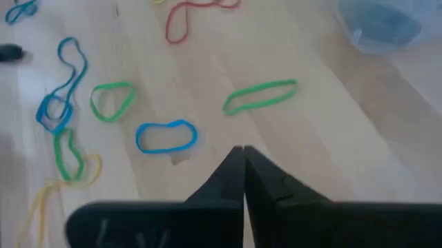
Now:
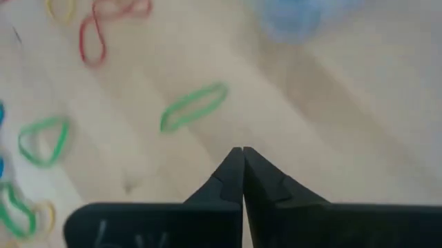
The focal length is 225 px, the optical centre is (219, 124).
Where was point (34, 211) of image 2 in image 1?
[83, 160]
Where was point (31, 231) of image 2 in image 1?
[76, 178]
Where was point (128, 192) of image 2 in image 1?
[174, 164]
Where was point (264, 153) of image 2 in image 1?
[325, 156]
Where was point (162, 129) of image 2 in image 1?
[224, 110]
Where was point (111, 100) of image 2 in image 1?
[181, 76]
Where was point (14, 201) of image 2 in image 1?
[70, 146]
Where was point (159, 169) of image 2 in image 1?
[211, 148]
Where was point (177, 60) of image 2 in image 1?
[253, 52]
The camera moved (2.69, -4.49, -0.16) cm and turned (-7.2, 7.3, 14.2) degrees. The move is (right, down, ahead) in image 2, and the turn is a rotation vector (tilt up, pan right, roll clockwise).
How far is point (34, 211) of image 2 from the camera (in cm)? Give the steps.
Same point in image 1: (83, 160)
Lens distortion: small
Without the rotation = (83, 160) rotated by (7.2, -7.3, -14.2) degrees = (55, 171)
Disparity in y = 171 − 211 = -40 px
Pixels from centre = 171 − 124 = 47 px
Depth = (focal length × move down − pixels from centre × move ahead) / disparity = (225 × (-4.49) − 47 × (-0.16)) / (-40) = (-1010.25 − (-7.52)) / (-40) = -1002.73 / (-40) = 25.1 cm
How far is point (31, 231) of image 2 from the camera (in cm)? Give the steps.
Same point in image 1: (76, 178)
Lens distortion: small
Without the rotation = (76, 178) rotated by (7.2, -7.3, -14.2) degrees = (54, 191)
Disparity in y = 191 − 231 = -40 px
Pixels from centre = 191 − 124 = 67 px
Depth = (focal length × move down − pixels from centre × move ahead) / disparity = (225 × (-4.49) − 67 × (-0.16)) / (-40) = (-1010.25 − (-10.72)) / (-40) = -999.53 / (-40) = 25.0 cm
